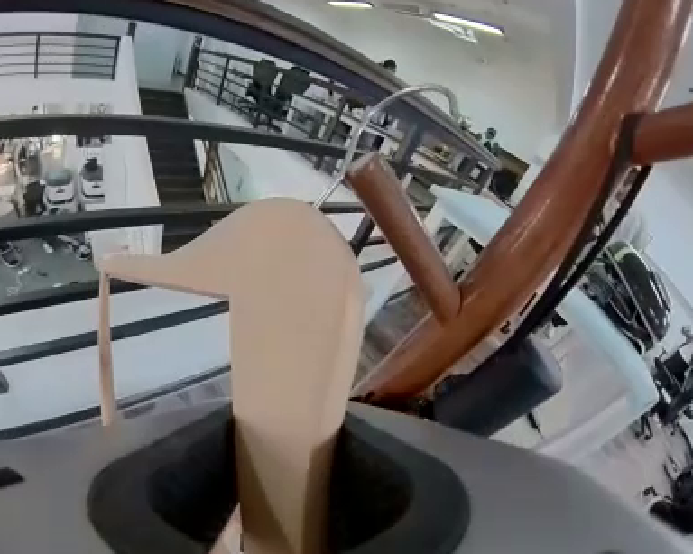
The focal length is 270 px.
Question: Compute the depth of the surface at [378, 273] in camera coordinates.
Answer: 61.3 inches

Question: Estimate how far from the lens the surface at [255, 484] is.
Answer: 3.4 inches

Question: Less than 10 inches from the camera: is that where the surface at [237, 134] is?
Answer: No

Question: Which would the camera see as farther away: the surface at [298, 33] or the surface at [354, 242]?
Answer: The surface at [354, 242]

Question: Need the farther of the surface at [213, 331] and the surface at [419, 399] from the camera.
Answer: The surface at [213, 331]

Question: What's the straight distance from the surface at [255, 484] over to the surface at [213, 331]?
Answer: 29.9 inches

